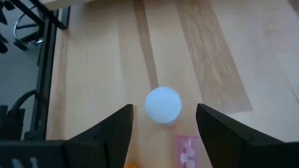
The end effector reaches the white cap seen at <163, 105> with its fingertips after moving 3 millimeters left, 6 millimeters up and 3 millimeters back.
